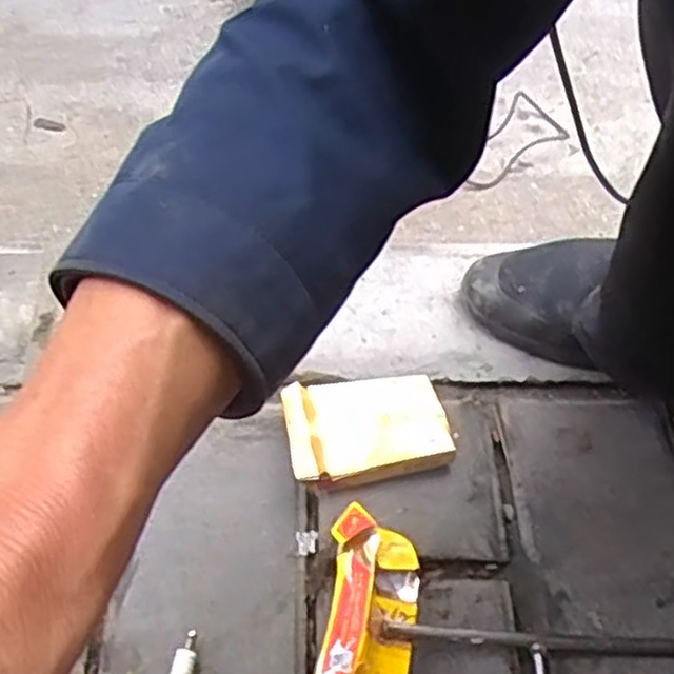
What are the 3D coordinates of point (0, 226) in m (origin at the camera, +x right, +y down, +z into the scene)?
(-0.371, -0.121, 0.826)

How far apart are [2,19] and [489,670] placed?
102.4 centimetres

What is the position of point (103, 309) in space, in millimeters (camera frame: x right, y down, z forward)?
(-63, -8, 204)

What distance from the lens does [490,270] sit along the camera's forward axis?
561 mm

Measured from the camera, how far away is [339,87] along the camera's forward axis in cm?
23.8

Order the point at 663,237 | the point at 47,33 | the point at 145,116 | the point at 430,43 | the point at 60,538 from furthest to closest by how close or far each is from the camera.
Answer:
1. the point at 47,33
2. the point at 145,116
3. the point at 663,237
4. the point at 430,43
5. the point at 60,538

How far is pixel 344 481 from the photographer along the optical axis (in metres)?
0.487

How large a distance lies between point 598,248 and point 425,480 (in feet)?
0.715

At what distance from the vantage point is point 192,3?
101.8 cm

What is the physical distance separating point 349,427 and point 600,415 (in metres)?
0.181

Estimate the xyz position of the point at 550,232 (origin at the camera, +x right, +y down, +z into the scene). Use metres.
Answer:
(0.238, -0.117, 0.872)

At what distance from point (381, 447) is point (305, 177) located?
294 mm

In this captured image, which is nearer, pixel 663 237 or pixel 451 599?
pixel 663 237

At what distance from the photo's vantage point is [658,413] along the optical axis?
0.545m

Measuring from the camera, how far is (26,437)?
18.5cm

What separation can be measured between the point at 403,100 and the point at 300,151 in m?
0.041

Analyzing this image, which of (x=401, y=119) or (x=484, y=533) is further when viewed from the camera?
(x=484, y=533)

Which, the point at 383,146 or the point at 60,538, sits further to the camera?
the point at 383,146

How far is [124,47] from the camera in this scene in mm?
976

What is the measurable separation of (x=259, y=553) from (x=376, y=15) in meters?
0.339

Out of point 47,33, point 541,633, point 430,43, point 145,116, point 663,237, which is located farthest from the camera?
point 47,33

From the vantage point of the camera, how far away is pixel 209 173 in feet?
0.719

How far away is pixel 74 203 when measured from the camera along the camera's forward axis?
2.770 ft
